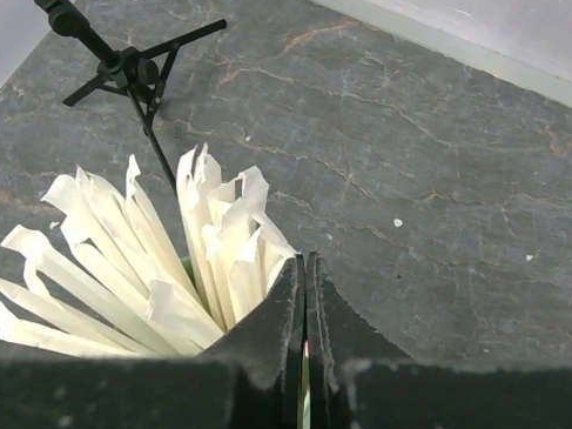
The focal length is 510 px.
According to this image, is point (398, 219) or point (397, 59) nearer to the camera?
point (398, 219)

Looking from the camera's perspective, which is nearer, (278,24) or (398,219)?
(398,219)

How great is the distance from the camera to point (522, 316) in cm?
34.5

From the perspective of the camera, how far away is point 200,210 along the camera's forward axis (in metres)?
0.193

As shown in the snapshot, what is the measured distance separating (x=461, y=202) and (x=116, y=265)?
27.2 cm

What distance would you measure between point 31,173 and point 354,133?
333mm

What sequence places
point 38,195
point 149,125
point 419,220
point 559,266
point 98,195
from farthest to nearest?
point 38,195 → point 149,125 → point 419,220 → point 559,266 → point 98,195

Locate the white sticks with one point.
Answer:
(146,269)

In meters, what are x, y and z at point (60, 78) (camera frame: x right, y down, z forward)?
(-0.245, -0.149, 0.563)

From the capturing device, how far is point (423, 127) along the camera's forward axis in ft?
1.363

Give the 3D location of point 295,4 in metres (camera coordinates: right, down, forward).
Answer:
(0.010, -0.209, 0.501)

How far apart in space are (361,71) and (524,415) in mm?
447

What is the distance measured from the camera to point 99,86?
494 mm

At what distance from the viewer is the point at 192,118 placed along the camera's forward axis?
490 millimetres

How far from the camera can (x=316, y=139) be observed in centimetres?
44.1

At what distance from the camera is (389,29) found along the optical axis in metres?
0.458

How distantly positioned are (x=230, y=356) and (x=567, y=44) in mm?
399

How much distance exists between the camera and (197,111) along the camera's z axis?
0.491 meters
